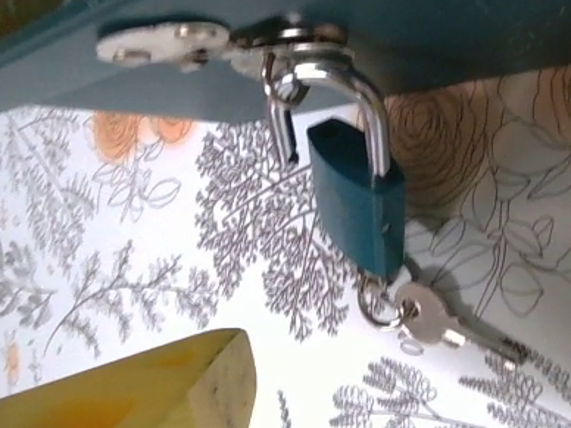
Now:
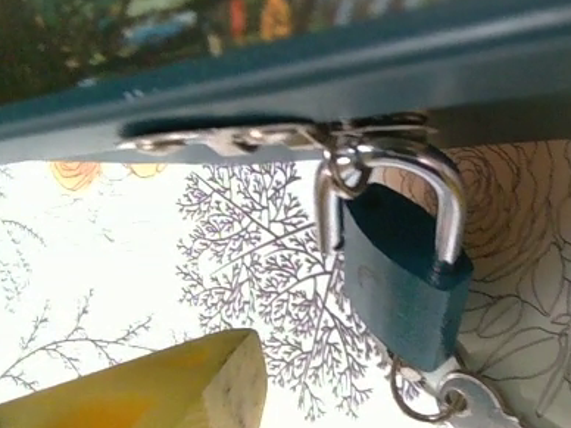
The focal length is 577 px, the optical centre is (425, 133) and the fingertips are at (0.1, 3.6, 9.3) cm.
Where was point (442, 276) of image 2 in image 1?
[377, 183]
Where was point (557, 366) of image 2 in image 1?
[491, 275]
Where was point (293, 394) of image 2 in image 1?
[286, 318]
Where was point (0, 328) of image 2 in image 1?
[60, 282]
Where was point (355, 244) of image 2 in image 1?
[315, 166]
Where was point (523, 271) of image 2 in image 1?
[465, 194]
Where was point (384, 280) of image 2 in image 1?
[336, 193]
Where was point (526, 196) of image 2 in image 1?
[467, 130]
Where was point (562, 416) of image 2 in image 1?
[495, 317]
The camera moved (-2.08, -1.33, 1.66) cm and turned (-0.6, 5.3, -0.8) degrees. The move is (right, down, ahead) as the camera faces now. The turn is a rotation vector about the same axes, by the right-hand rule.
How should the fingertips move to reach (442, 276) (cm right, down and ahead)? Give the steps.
Match in image 1: (377, 183)
Lens distortion: small
With the camera's turn undone = (377, 183) rotated by (0.6, -5.3, 0.8) degrees = (322, 176)
Shift in x = 322 - 442 = -120 px
Pixels from centre = 322 - 425 = -103 px
Depth = (focal length × move right - pixels from centre × move ahead) / shift = (577 × (-2.08) - (-103) × 1.66) / (-120) = (-1200.16 - (-170.98)) / (-120) = -1029.18 / (-120) = 8.6 cm
Right of the camera = (x - centre x) × depth / focal length = (442 - 425) × 8.6 / 577 = 0.3 cm
Down from the camera = (y - centre y) × depth / focal length = (276 - 133) × 8.6 / 577 = 2.1 cm
From the fingertips = (right, down, depth) - fingertips = (0.3, 2.1, 8.6) - (0.1, 3.6, 9.3) = (0.2, -1.5, -0.7) cm
Between the fingers? maybe
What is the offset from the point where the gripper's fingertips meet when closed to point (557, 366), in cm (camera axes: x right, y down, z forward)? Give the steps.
Match in image 1: (491, 275)
Lens distortion: small
With the camera's turn undone = (491, 275) rotated by (0.6, -5.3, 0.8) degrees = (435, 268)
Shift in x = 435 - 557 = -122 px
Pixels from centre = 435 - 425 = 10 px
Depth = (focal length × move right - pixels from centre × move ahead) / shift = (577 × (-2.08) - 10 × 1.66) / (-122) = (-1200.16 - 16.6) / (-122) = -1216.76 / (-122) = 10.0 cm
Right of the camera = (x - centre x) × depth / focal length = (557 - 425) × 10.0 / 577 = 2.3 cm
Down from the camera = (y - centre y) × depth / focal length = (366 - 133) × 10.0 / 577 = 4.0 cm
From the fingertips = (right, down, depth) - fingertips = (2.3, 4.0, 10.0) - (0.1, 3.6, 9.3) = (2.2, 0.4, 0.7) cm
Between the fingers? maybe
